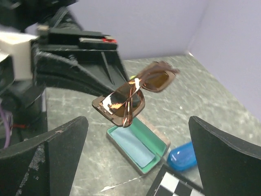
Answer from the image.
Question: How far ahead, along the approach direction, is the folded brown sunglasses at 124,100 from the gripper fingers, in m?
Answer: Approximately 0.043 m.

Question: Where is the folded brown sunglasses at 124,100 left-right relative to the gripper fingers, and how far, in m?
Answer: 0.016 m to the left.

Question: fingertips to the green case at 136,144, forward component along the tool axis only, in m?
Answer: Approximately 0.136 m.

